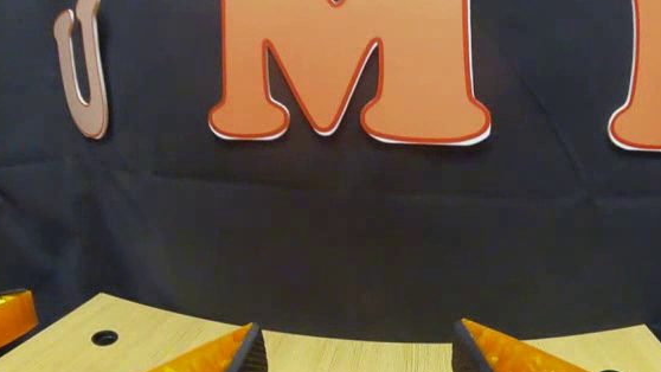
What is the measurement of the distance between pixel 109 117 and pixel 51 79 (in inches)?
7.70

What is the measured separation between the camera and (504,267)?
1.473ft

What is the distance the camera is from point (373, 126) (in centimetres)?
41.5

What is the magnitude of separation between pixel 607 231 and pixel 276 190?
43.7cm

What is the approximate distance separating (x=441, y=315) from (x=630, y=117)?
1.283 ft

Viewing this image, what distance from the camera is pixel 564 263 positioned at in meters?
0.43

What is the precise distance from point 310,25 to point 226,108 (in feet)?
0.50

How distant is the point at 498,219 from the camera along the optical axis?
426mm

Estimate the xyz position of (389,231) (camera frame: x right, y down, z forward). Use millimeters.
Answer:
(72, 64, 465)

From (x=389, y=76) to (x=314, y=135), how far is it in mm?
116

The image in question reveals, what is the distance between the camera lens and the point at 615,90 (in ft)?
1.09

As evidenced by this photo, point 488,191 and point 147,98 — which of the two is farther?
point 147,98

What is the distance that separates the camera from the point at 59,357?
445 mm

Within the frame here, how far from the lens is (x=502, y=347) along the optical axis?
0.11 metres

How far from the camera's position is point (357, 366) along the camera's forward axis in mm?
490

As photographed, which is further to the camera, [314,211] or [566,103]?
[314,211]

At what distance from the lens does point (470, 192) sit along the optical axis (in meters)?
0.42

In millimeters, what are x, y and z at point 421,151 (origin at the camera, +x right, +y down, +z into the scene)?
(101, -44, 416)

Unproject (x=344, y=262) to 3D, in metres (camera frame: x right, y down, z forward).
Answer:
(0.018, 0.115, 0.497)

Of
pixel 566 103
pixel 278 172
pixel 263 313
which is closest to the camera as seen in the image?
pixel 566 103

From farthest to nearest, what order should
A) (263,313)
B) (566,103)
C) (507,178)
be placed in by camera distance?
(263,313) → (507,178) → (566,103)

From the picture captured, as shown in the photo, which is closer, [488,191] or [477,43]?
[477,43]

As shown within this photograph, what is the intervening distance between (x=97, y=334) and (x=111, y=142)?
1.237 ft
